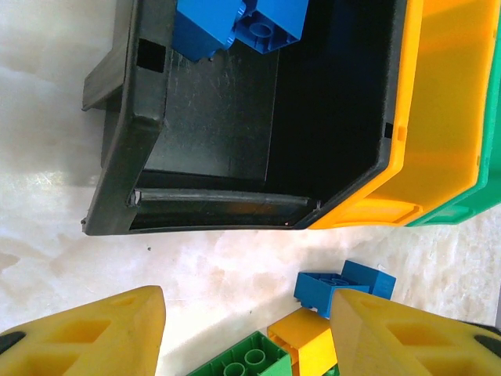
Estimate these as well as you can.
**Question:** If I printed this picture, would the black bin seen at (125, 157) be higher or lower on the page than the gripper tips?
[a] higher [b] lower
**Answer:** a

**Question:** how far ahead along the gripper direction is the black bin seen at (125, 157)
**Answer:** 11 mm

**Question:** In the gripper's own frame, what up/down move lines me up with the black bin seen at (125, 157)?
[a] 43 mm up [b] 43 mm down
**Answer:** a

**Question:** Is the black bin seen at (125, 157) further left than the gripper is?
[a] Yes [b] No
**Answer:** a

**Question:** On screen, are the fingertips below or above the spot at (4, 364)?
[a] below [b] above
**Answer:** b

